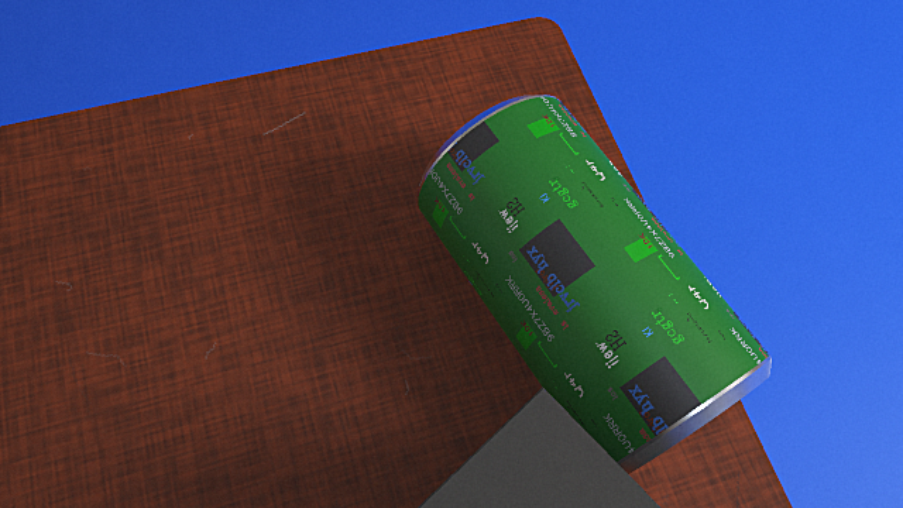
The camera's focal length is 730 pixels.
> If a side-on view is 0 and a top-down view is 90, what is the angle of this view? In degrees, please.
65 degrees
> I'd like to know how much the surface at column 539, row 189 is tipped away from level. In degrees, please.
13 degrees
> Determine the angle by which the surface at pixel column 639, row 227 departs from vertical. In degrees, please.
66 degrees
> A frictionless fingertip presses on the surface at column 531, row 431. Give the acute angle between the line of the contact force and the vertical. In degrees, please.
0 degrees
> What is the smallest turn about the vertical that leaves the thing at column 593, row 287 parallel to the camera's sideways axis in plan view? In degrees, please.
57 degrees
